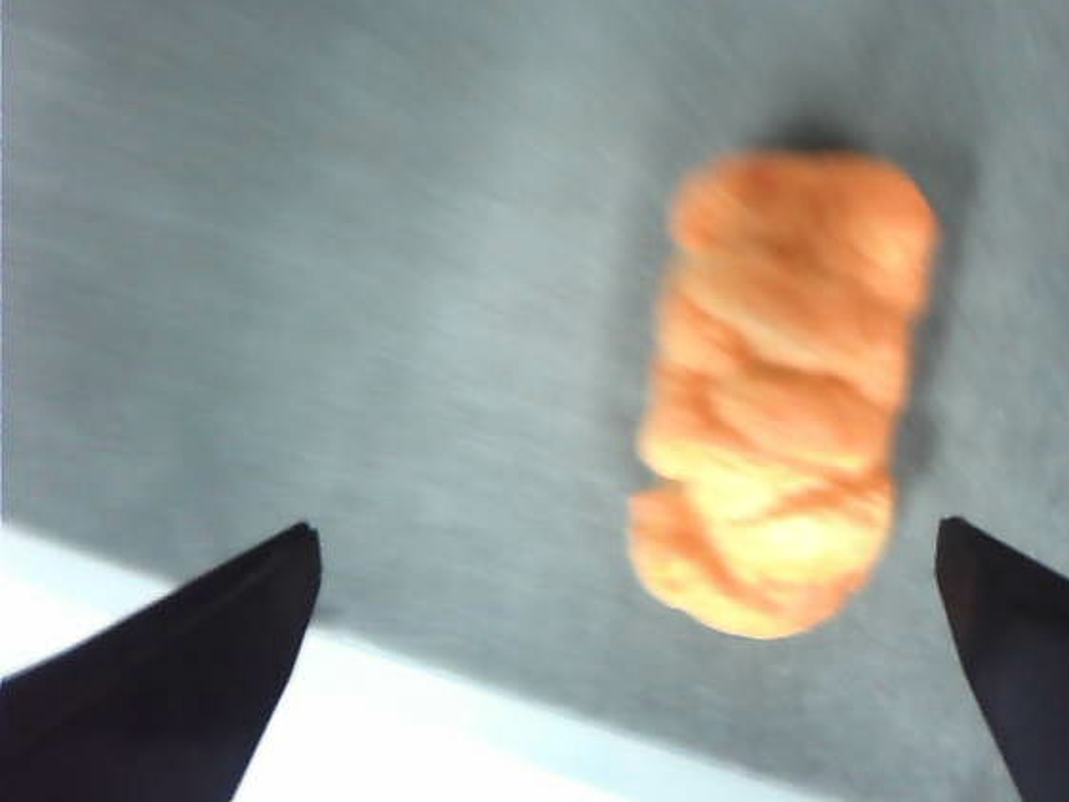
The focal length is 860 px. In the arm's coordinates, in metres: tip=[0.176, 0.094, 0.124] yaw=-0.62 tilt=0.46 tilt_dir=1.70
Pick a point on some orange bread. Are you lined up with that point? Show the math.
Orange bread: at (784, 393)
Where the gripper would land: (725, 466)
Offset right in the image ≈ 0.013 m
Offset up in the image ≈ 0.017 m
Image right, in the arm's axes = (cos(yaw), sin(yaw)) = (cos(-0.62), sin(-0.62)) = (0.814, -0.581)
Image up, in the arm's axes = (-sin(yaw), cos(yaw)) = (0.581, 0.814)
Move = offset right × image right + offset up × image up = 0.013 × (0.814, -0.581) + 0.017 × (0.581, 0.814) = (0.020, 0.006) m
Target = tip + move = (0.176, 0.094) + (0.020, 0.006) = (0.196, 0.100) m
Distance to move = √(0.020² + 0.006²) = 0.021 m
Lined up (within 0.02 m)? 0.021 ≥ 0.02, so no
